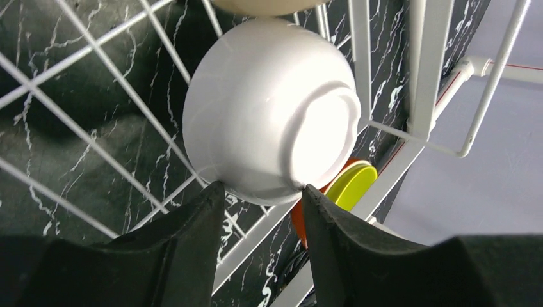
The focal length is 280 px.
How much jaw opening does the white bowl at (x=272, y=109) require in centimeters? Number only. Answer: 9.4
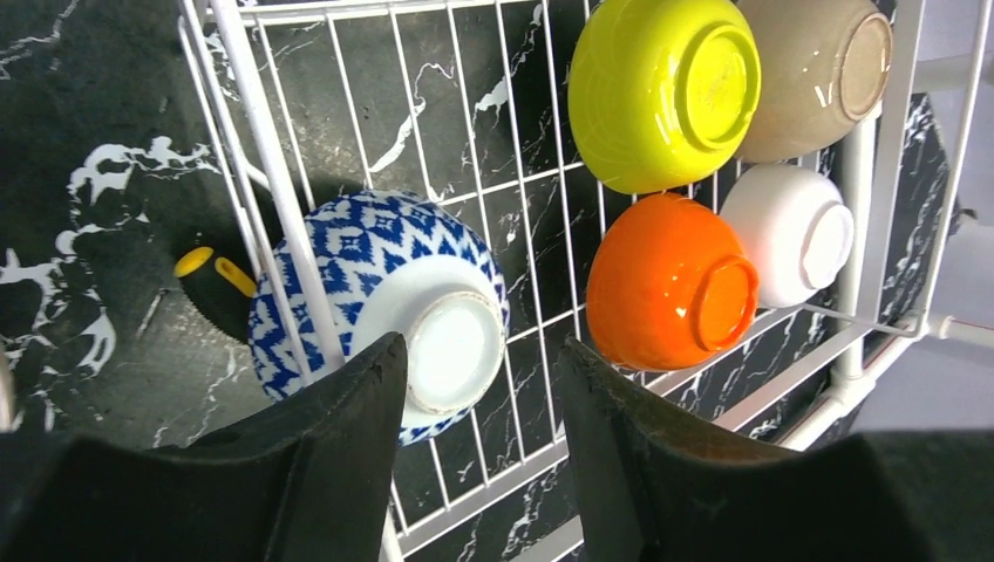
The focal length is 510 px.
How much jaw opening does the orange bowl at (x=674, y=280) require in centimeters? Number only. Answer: 9.8
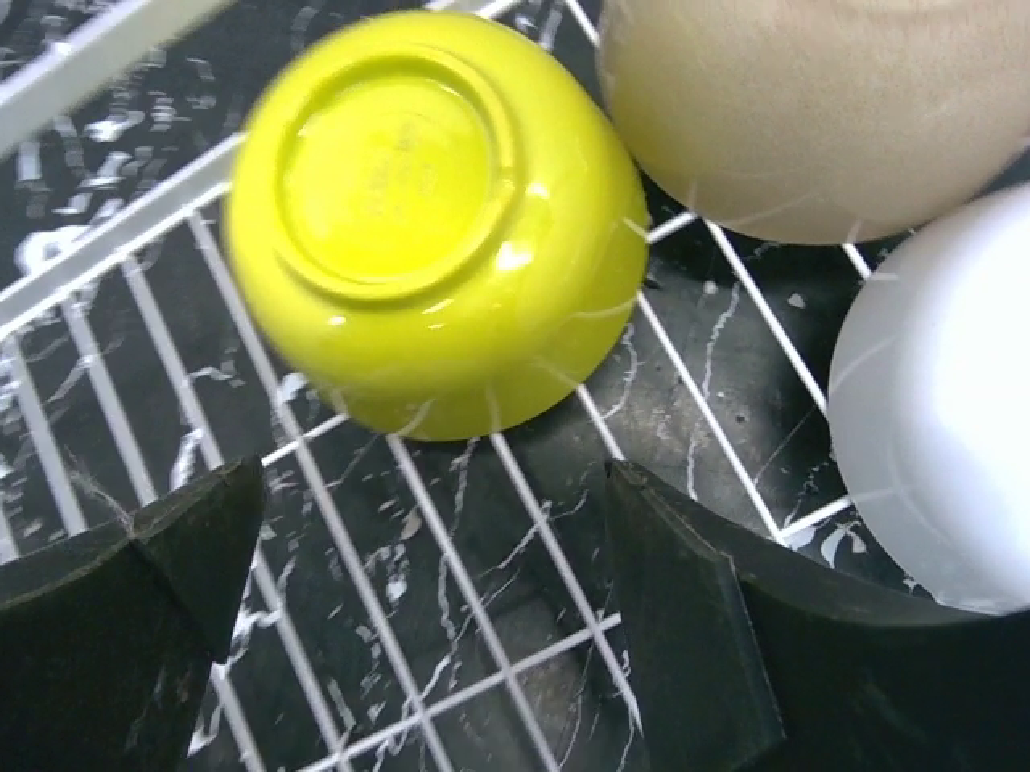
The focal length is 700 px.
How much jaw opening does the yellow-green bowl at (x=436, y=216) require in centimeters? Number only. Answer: 10.4
